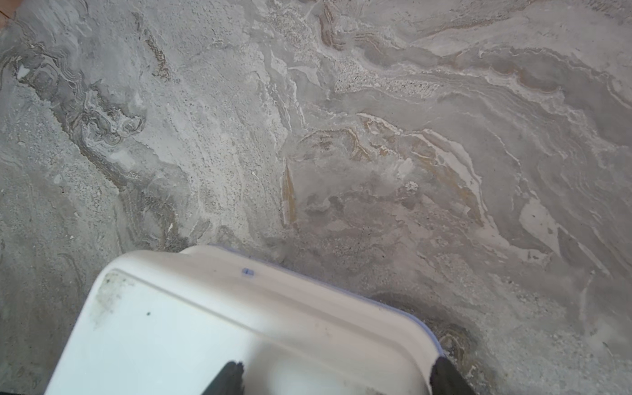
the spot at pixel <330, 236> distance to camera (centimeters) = 23.8
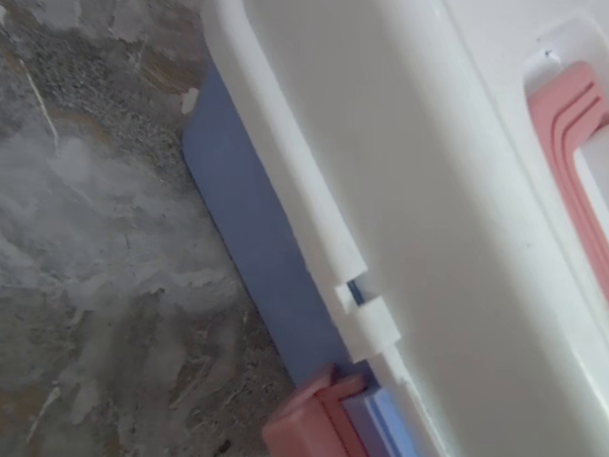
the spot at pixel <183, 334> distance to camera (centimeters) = 18.0
